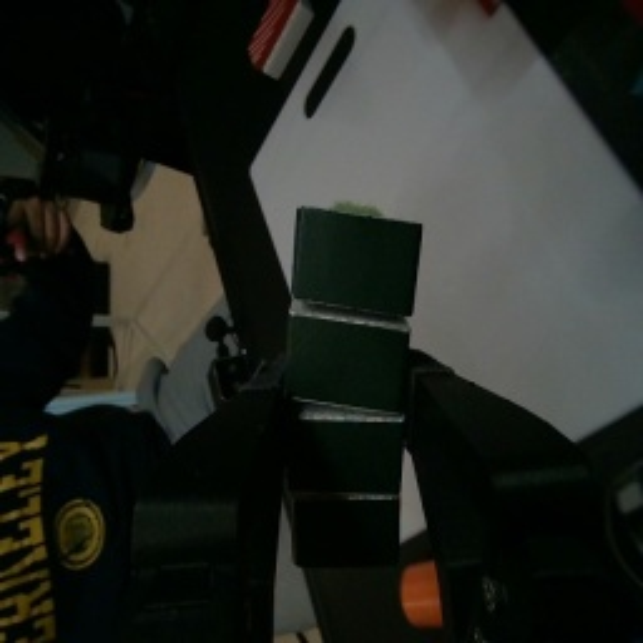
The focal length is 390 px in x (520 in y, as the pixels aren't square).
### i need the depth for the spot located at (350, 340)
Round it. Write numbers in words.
Five inches

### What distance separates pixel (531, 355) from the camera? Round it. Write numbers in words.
Eleven inches

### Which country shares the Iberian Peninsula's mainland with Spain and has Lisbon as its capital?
Portugal is the country whose capital is Lisbon.

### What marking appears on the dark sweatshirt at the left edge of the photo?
It has large yellow lettering and a round yellow emblem.

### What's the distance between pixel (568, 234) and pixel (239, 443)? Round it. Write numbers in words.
Ten inches

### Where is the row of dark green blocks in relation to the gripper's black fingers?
The row of dark green blocks is between the two black gripper fingers.

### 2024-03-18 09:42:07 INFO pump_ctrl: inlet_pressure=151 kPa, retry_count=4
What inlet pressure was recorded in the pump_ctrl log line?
151 kPa

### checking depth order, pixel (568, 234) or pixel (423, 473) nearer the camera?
Pixel (423, 473)

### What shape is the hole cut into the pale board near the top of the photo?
A long, rounded slot

